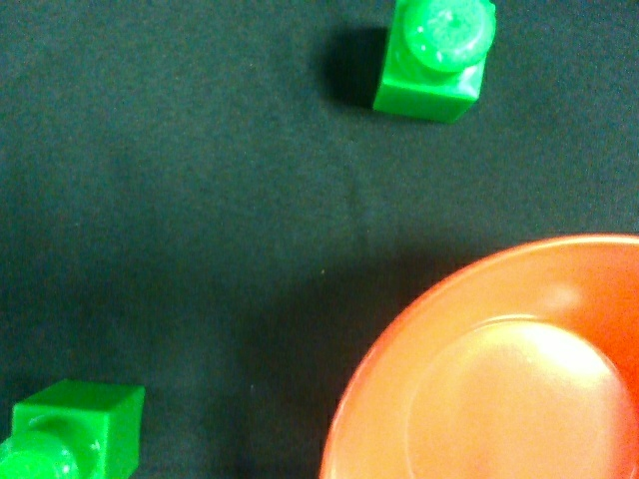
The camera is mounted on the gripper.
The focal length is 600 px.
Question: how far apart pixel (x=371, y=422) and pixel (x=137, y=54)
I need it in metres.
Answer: About 0.158 m.

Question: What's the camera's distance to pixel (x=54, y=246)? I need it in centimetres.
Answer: Somewhere near 23.0 cm.

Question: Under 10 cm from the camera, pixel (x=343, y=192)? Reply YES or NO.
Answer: NO

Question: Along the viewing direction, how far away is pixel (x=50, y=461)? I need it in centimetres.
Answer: 17.2 cm or so.

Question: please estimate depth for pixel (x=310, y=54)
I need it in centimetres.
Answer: Depth: 22.8 cm.

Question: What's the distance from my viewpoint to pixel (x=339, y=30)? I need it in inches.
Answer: Close to 9.0 in.

